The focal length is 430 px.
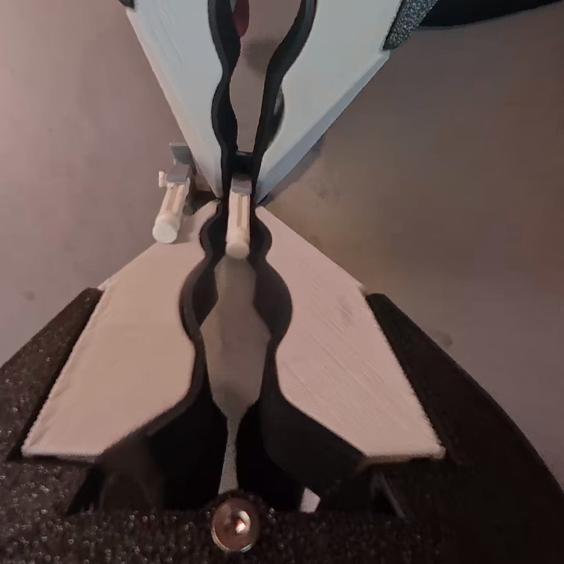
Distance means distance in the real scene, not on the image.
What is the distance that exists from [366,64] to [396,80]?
0.263 feet

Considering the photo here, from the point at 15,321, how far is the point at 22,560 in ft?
0.387

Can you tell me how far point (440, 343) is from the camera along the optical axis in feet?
0.558

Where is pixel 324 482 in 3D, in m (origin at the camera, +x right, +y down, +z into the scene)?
(0.006, 0.033, 0.074)

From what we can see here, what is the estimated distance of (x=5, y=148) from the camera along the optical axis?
147mm

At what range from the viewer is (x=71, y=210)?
15.0cm

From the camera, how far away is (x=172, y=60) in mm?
102

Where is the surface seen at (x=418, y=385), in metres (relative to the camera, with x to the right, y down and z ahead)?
(0.023, 0.018, 0.079)

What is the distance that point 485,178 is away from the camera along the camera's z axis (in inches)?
6.94

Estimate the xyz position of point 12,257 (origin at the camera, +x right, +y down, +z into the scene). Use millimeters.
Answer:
(-98, -10, 146)

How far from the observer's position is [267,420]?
82mm

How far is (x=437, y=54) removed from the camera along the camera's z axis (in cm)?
17.6

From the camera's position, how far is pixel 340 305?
0.095 metres

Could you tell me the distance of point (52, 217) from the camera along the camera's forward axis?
149mm
